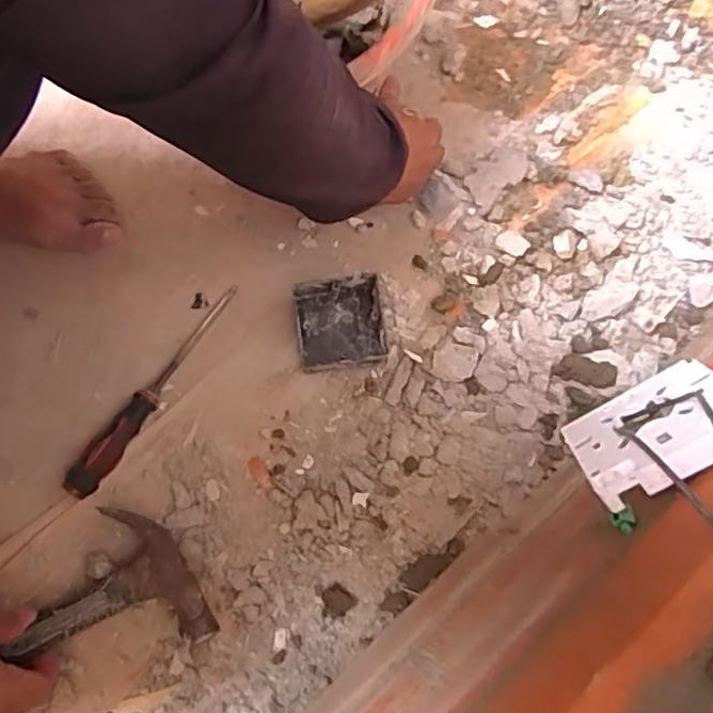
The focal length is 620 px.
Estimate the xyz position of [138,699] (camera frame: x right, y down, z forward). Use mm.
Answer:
(-172, 271, 460)

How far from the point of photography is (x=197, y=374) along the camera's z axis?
0.539 metres

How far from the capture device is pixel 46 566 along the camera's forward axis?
0.473 meters

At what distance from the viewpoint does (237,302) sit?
1.848 feet

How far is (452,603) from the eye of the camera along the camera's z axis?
455mm

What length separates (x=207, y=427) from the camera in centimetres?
52.7

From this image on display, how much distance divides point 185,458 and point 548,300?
1.183ft

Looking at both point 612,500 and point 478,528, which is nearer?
point 612,500

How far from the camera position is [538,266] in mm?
610

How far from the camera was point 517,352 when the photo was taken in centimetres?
57.0

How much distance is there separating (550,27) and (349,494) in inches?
21.53

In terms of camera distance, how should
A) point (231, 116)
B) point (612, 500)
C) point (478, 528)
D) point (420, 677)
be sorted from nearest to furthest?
point (231, 116) → point (612, 500) → point (420, 677) → point (478, 528)

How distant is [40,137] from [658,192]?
61.1 cm

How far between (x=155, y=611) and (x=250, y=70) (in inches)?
16.27

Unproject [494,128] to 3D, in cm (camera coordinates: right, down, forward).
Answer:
(13.5, -23.0, 65.7)

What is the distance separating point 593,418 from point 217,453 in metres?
0.293

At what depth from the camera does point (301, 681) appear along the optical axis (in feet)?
1.588

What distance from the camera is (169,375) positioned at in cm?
53.3

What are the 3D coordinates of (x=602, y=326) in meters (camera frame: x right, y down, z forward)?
(0.219, -0.026, 0.597)

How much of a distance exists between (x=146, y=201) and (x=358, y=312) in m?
0.233

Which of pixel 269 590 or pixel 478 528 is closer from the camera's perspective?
pixel 269 590

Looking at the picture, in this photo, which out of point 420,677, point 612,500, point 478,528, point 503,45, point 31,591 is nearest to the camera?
point 612,500

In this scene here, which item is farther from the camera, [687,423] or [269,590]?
[269,590]
